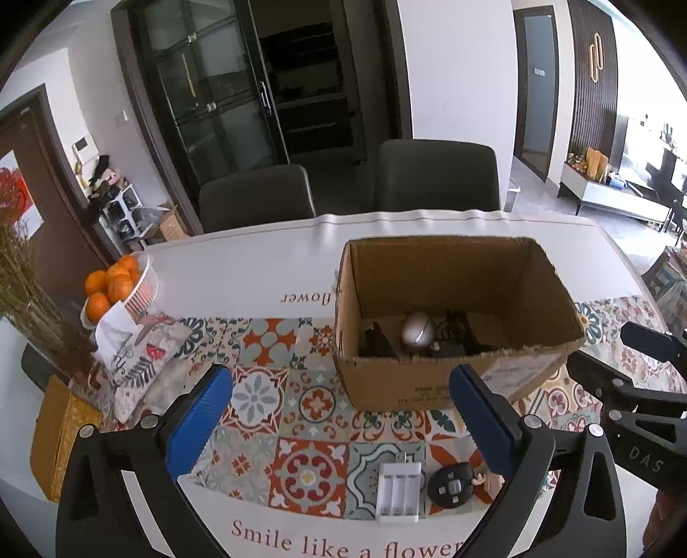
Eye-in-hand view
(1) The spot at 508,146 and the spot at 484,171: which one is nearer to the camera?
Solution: It's the spot at 484,171.
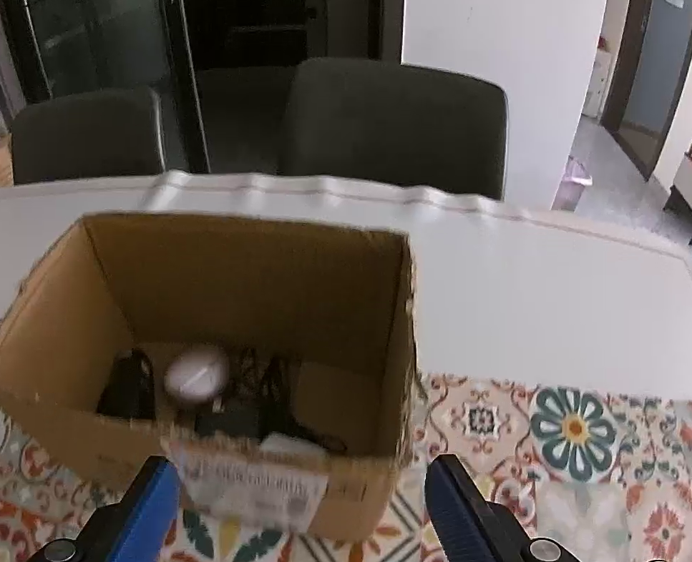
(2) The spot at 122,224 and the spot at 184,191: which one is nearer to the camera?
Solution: It's the spot at 122,224.
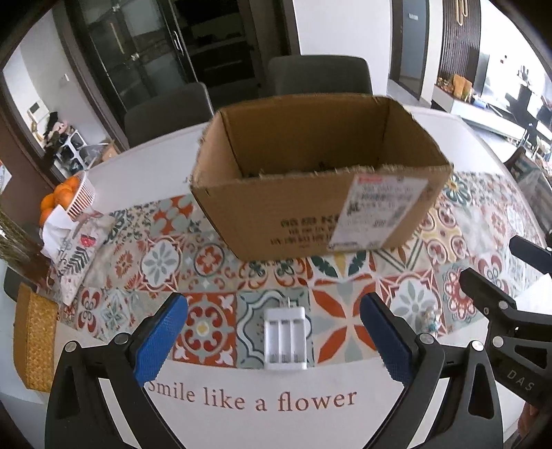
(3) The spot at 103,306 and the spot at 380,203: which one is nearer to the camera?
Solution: It's the spot at 380,203.
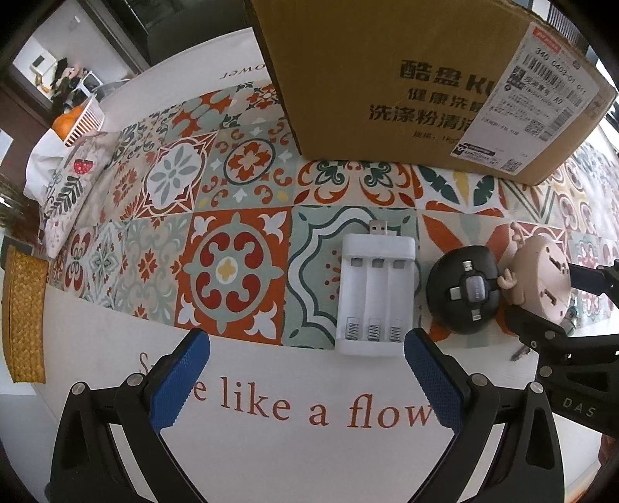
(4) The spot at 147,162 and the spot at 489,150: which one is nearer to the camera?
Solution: It's the spot at 489,150.
